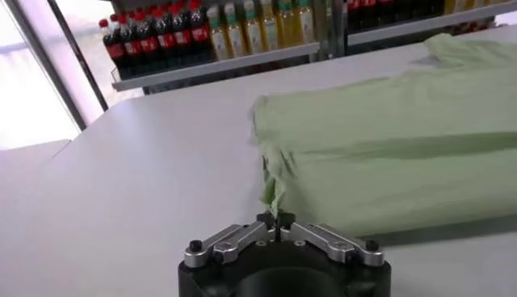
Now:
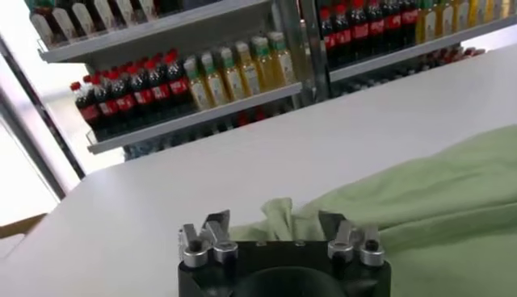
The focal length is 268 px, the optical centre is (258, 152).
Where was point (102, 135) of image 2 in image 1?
[125, 74]
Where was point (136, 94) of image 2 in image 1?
[159, 37]
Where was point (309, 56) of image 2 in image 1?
[330, 16]
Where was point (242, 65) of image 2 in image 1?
[263, 19]
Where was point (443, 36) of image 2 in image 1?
[473, 8]
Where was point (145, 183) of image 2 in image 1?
[166, 113]
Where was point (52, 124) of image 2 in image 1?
[83, 59]
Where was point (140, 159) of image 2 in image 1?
[162, 94]
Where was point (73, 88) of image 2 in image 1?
[101, 25]
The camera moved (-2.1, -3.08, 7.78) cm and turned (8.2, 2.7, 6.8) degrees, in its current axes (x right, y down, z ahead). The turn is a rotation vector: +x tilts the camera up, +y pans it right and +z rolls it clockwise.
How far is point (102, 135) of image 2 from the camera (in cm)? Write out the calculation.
Match in image 1: (125, 74)
Lens distortion: small
Without the rotation = (125, 74) rotated by (-8.2, -2.7, -6.8) degrees = (107, 129)
Shift in y = 129 - 135 = -6 px, too small to triangulate
Depth ≈ 106.4 cm
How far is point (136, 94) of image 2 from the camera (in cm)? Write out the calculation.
Match in image 1: (159, 37)
Lens distortion: small
Without the rotation = (159, 37) rotated by (-8.2, -2.7, -6.8) degrees = (139, 91)
Shift in x = 139 - 136 = 3 px, too small to triangulate
Depth ≈ 101.5 cm
